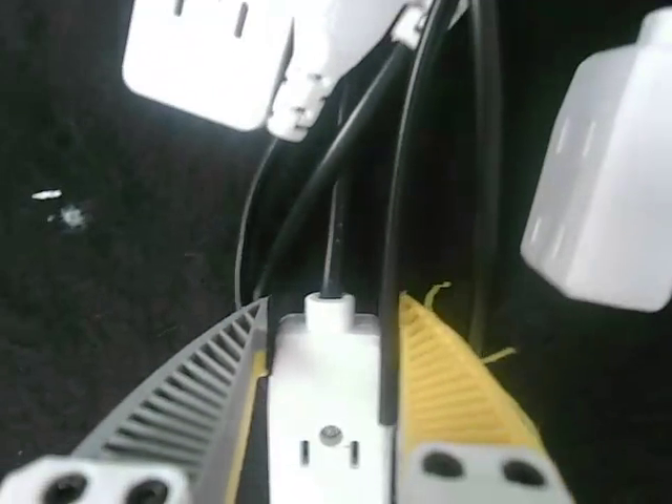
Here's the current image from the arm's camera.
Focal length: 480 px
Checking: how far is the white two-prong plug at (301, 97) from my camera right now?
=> Relative to the camera, the white two-prong plug at (301, 97) sits at a depth of 4 in.
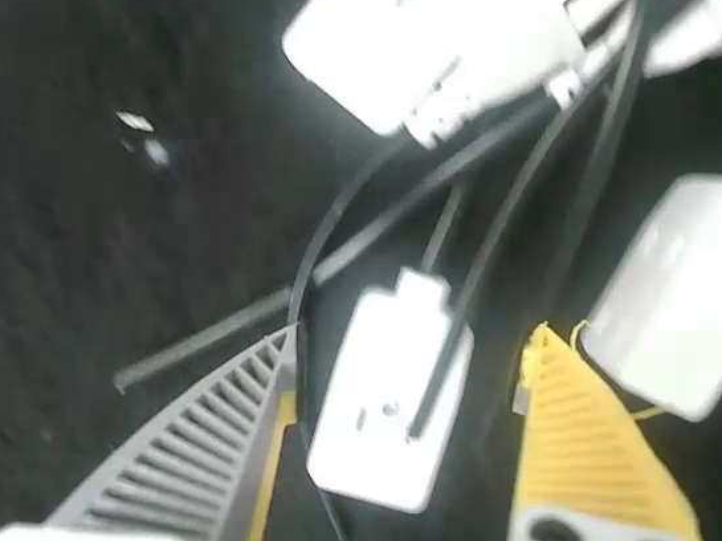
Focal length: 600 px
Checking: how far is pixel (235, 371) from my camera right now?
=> Relative to the camera, pixel (235, 371) sits at a depth of 4 in.
